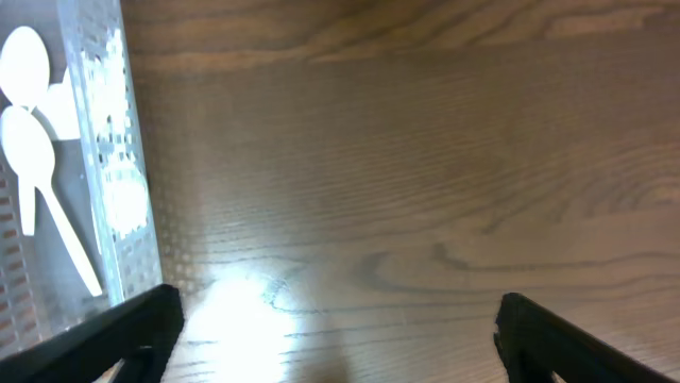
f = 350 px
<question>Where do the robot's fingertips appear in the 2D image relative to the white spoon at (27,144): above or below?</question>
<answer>Below.</answer>
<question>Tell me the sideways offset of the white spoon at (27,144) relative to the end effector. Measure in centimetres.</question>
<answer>Left by 25.3 cm.</answer>
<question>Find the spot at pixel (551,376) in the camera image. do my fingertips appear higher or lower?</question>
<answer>Higher.</answer>
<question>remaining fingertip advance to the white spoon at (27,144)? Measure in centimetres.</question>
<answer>Around 19.4 cm.</answer>
